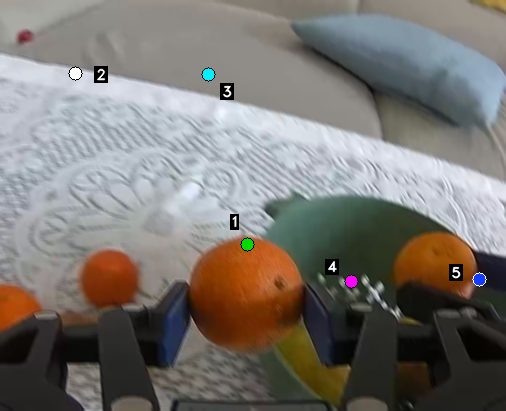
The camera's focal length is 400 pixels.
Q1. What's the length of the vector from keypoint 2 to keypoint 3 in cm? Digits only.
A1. 21.9

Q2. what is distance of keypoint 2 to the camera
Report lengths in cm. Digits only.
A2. 55.8

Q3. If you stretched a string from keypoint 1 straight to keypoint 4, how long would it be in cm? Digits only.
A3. 21.6

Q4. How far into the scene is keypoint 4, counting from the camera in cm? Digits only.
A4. 33.8

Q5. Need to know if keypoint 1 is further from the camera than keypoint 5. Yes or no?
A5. No

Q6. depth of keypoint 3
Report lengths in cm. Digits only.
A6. 64.0

